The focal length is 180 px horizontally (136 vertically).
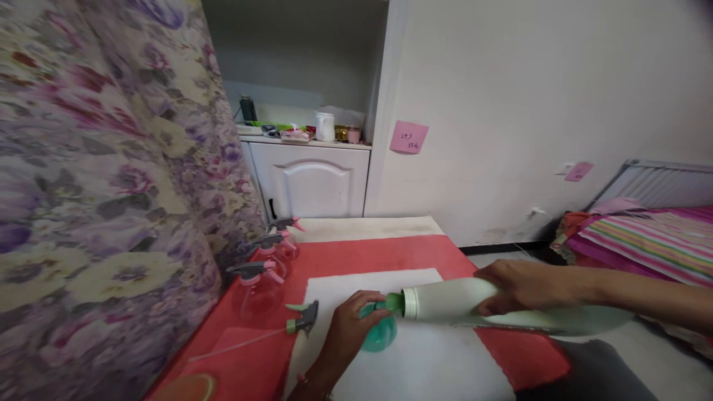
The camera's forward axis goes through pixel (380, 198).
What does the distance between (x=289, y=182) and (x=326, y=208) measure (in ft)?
0.690

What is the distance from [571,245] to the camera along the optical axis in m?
1.147

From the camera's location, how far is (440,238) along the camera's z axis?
76.3 cm

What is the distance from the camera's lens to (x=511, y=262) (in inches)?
9.43

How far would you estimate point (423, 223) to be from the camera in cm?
89.0

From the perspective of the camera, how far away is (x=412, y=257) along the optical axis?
62.9 cm

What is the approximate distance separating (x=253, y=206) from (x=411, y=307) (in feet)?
2.007

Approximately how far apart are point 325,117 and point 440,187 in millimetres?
642

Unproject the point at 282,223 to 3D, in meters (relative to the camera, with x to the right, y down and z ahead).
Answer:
(-0.269, 0.091, 0.496)

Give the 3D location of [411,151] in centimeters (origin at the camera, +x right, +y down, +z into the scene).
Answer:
(13.1, -25.8, 74.7)

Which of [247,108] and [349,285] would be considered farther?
[247,108]

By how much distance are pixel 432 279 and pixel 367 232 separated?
0.321m

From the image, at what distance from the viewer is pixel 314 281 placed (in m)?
0.482

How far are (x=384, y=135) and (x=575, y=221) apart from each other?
1384mm

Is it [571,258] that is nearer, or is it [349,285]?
[349,285]

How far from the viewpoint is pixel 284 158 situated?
2.191 feet

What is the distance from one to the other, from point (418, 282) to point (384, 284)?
0.099 m

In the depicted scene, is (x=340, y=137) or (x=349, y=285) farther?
(x=340, y=137)

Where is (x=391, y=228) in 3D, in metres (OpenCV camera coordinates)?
(0.048, 0.176, 0.801)

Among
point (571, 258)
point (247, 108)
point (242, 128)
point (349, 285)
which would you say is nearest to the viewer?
point (349, 285)

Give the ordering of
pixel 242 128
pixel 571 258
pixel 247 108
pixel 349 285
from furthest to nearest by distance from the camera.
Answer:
pixel 571 258 > pixel 247 108 > pixel 242 128 > pixel 349 285

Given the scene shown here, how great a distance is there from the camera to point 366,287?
45.8 centimetres

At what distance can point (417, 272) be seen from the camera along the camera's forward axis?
1.781ft
